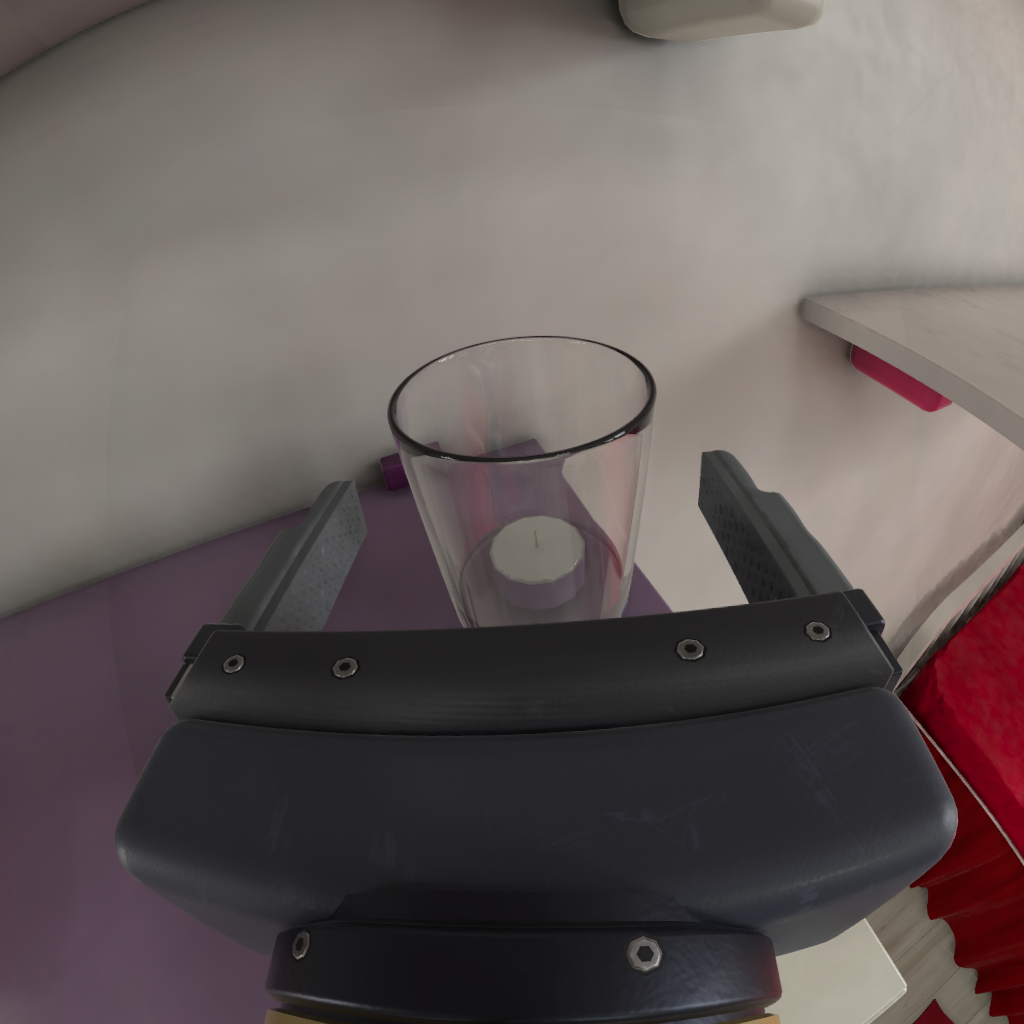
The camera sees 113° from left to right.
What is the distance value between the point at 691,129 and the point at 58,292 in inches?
12.75

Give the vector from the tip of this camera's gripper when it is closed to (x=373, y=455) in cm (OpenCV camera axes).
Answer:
(-7.9, -2.4, 10.6)

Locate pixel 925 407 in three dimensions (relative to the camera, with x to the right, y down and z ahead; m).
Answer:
(0.307, -0.078, 0.294)

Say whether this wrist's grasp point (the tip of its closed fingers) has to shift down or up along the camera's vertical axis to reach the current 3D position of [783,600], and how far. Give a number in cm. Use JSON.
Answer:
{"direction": "down", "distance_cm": 2.1}

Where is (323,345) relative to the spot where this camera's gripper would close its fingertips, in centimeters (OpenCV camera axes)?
(-9.4, -7.2, 6.2)

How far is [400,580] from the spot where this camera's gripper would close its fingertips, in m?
0.09

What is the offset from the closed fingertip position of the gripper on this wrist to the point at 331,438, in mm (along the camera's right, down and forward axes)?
(-98, -32, 91)

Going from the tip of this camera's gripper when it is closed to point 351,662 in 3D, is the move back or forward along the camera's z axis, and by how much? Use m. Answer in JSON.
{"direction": "back", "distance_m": 0.091}

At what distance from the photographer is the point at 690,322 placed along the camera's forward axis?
0.29 metres

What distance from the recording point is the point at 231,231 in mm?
178

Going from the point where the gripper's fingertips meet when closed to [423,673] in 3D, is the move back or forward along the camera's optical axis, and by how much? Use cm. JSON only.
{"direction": "back", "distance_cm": 9.3}

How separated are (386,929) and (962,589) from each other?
1391 mm

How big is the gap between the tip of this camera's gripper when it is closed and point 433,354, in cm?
12.0

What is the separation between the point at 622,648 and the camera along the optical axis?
0.232ft

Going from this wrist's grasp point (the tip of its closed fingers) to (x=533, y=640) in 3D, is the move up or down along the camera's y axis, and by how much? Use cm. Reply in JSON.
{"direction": "down", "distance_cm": 2.5}

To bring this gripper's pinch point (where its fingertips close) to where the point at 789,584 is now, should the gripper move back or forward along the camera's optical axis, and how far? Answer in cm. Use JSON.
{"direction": "back", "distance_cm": 6.7}

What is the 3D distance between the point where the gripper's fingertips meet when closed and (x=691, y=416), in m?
0.22

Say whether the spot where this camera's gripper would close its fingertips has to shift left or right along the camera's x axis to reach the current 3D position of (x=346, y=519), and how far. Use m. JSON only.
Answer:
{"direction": "left", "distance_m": 0.056}

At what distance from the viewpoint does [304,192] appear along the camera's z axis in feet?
0.59

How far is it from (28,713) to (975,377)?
0.55 meters
